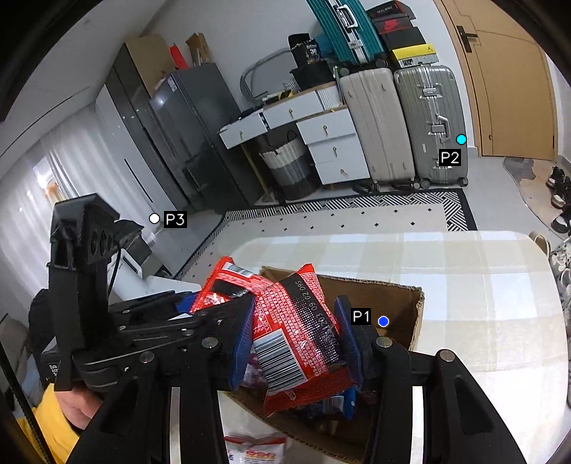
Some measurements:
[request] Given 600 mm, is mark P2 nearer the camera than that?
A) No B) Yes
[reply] A
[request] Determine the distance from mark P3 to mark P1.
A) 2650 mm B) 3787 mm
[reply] B
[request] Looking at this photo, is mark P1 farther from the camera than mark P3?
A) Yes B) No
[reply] B
